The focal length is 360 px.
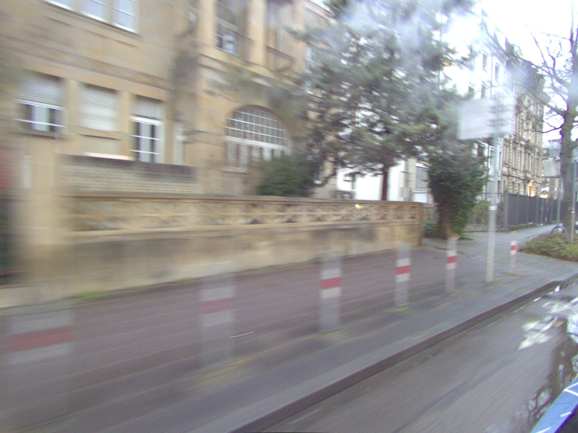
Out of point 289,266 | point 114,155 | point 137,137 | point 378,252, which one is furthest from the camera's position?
point 137,137

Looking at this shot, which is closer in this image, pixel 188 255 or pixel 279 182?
pixel 188 255

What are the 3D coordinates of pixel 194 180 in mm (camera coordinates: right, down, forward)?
(-2733, -991, 10319)

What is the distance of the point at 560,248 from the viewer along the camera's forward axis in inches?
438

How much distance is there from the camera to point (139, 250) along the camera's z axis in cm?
528

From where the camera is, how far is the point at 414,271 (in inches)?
289

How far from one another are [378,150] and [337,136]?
6.48 ft

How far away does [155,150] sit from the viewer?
38.4 feet

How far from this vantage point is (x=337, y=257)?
8457 millimetres

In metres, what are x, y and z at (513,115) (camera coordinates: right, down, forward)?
(4.17, -1.81, 6.64)

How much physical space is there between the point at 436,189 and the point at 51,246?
13043mm

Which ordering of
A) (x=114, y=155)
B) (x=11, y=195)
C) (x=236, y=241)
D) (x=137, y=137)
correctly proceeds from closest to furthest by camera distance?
(x=11, y=195) < (x=236, y=241) < (x=114, y=155) < (x=137, y=137)

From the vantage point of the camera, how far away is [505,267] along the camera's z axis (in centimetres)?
840

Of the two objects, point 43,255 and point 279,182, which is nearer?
point 43,255

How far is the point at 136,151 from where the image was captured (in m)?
11.3

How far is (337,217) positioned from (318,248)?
37.9 inches

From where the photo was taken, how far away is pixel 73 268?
4710 millimetres

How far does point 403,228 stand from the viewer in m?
10.9

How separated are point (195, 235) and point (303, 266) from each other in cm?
247

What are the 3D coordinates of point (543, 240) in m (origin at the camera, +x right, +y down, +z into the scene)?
(8.29, 0.77, 11.71)

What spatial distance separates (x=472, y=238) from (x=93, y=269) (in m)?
13.5

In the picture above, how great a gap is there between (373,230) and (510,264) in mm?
3447

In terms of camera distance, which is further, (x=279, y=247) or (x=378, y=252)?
(x=378, y=252)
